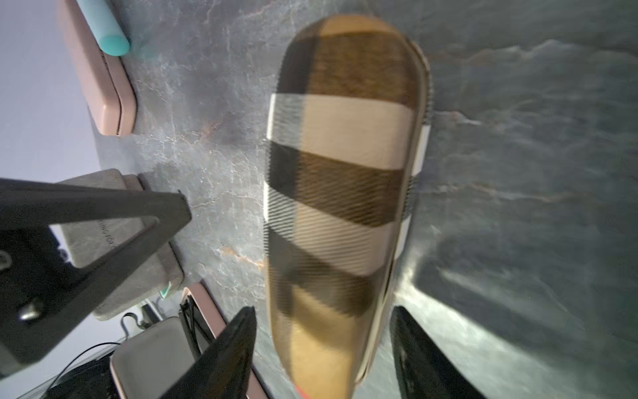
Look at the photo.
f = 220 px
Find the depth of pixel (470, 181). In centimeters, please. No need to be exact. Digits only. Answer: 8
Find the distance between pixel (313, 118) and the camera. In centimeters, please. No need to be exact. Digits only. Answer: 7
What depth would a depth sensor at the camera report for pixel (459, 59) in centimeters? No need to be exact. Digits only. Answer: 8
